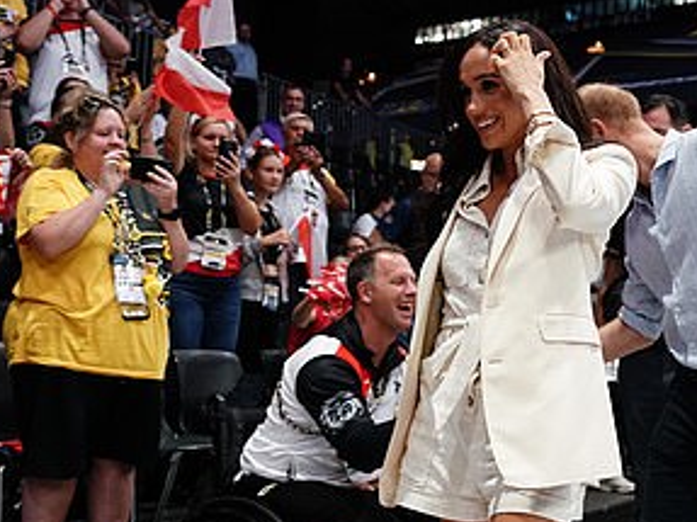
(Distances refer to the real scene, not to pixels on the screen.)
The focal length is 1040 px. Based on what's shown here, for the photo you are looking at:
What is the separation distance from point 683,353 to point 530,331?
0.83 m

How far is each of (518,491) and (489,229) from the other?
1.53 ft

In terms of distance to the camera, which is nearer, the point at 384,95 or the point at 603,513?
the point at 603,513

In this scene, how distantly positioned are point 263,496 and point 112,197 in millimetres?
1077

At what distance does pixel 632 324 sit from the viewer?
8.59 feet

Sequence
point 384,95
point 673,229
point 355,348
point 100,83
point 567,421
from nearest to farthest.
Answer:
point 567,421, point 673,229, point 355,348, point 100,83, point 384,95

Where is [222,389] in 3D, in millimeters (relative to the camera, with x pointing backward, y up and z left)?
(-4416, -531, 512)

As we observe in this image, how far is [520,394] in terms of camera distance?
5.44ft

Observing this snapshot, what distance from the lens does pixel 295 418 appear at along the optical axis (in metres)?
2.98

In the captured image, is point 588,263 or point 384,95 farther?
point 384,95

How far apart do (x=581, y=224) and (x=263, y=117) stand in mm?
8360

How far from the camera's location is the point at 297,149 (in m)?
6.62

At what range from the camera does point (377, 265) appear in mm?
3004

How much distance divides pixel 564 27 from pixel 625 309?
820 inches

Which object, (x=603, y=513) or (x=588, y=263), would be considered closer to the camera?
(x=588, y=263)

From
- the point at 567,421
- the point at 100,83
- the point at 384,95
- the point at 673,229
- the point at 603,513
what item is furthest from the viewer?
the point at 384,95

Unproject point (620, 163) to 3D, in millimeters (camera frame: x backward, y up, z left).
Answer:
(-1791, 171, -477)

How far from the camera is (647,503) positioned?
2.35m

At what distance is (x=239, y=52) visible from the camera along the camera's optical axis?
30.0 feet

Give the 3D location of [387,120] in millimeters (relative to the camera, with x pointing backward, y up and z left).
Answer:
(-12674, 1704, -481)

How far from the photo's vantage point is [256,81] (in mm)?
9428

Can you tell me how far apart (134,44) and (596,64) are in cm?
1540

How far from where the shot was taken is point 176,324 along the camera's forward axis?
4.59 meters
